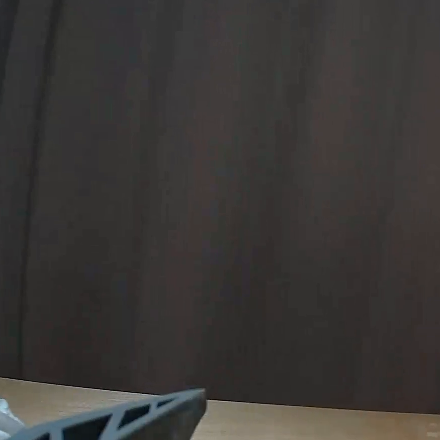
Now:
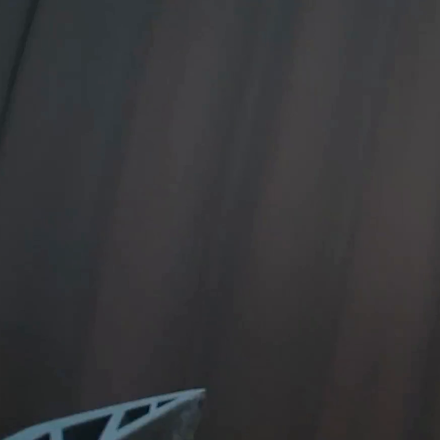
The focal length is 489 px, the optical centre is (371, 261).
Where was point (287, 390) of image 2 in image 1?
[328, 327]
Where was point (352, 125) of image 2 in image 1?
[385, 64]
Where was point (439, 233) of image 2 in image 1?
out of view
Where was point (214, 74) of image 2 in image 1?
[247, 18]
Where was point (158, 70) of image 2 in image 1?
[191, 17]
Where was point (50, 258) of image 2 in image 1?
[99, 205]
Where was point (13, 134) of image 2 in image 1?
[56, 87]
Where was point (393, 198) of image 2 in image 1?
[428, 138]
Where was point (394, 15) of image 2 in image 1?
out of view
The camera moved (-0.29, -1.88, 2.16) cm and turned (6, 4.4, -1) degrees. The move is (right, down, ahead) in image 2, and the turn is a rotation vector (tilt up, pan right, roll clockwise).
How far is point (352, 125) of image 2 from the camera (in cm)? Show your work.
In image 1: (385, 64)
Lens distortion: small
Corrected for the turn = (385, 64) rotated by (-6, -4.4, 1) degrees = (350, 121)
Shift in y = 121 - 125 = -4 px, too small to triangulate
Depth by eye: about 100.0 cm
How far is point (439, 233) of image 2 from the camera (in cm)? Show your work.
In image 1: out of view, so can't triangulate
Depth by eye: about 105.0 cm
